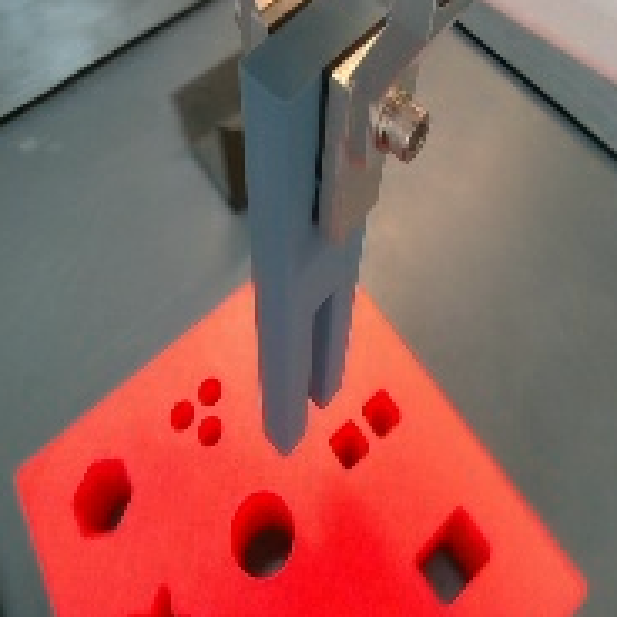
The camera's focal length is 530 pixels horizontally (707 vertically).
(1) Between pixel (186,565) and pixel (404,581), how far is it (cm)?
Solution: 11.6 centimetres
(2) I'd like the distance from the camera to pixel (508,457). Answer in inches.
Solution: I'd estimate 14.0 inches.
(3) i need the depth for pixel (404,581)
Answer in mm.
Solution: Roughly 278 millimetres from the viewpoint.
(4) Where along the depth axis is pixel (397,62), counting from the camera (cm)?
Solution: 11.1 centimetres, roughly.
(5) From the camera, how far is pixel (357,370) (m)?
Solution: Close to 0.331 metres.
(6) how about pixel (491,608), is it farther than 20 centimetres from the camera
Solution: Yes.
